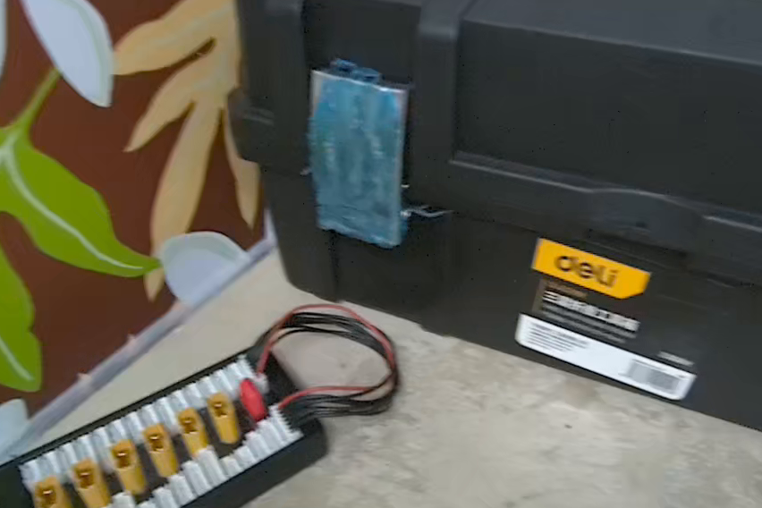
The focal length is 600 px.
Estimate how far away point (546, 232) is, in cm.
26.3
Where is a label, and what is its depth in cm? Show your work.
Location: (548, 339)
Opposite edges: (517, 329), (689, 389)
Apparent size = √((689 - 517)² + (389 - 329)²) = 182 px
Actual size ≈ 8.7 cm
Depth = focal length × actual size / apparent size = 600 × 8.7 / 182 = 28.7 cm
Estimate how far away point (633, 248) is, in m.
0.255
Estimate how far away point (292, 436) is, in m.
0.268
